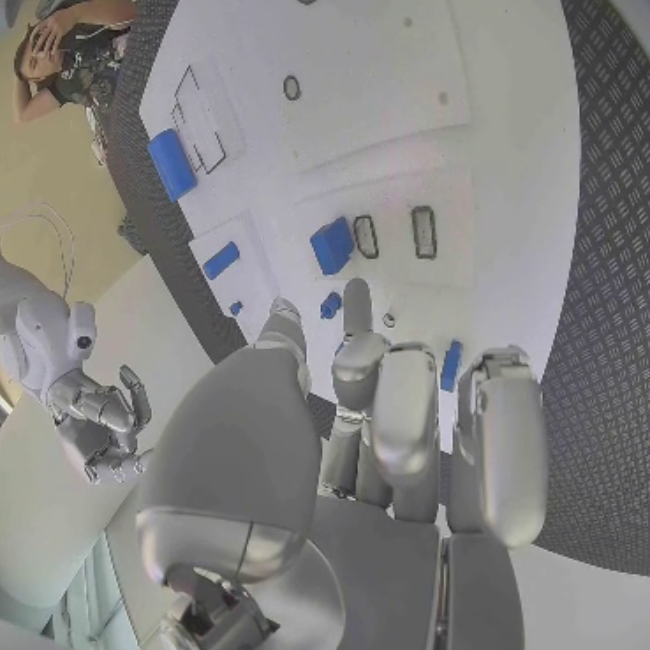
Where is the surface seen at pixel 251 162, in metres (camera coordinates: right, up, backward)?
(-0.057, 0.104, -0.171)

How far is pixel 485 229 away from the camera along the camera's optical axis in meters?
0.102

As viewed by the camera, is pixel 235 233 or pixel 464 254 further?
pixel 235 233

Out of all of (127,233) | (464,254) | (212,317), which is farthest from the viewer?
(127,233)

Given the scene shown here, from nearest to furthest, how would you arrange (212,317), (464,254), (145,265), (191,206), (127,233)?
1. (464,254)
2. (191,206)
3. (212,317)
4. (145,265)
5. (127,233)

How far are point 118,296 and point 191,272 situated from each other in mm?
1049

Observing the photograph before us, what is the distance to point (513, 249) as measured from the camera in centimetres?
9.7

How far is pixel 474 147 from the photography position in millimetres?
86

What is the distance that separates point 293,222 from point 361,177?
68mm

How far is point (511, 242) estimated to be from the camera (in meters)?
0.096

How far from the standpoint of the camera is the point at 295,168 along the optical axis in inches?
5.90

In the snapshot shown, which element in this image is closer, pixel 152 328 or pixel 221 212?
pixel 221 212

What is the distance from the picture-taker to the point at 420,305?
0.495ft

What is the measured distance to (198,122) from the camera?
15.3cm

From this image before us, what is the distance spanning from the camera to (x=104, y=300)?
36.43 inches

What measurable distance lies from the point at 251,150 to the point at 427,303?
15.6cm

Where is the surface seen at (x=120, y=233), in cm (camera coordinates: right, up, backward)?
(-172.3, 68.3, -155.3)

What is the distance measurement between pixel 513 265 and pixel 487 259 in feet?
0.047

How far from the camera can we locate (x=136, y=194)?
36.4 centimetres

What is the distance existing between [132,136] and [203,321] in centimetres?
33.1

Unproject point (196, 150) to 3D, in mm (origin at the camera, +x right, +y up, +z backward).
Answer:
(-111, 127, -175)

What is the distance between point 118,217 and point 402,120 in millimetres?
2414

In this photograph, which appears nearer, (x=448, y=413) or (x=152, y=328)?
(x=448, y=413)
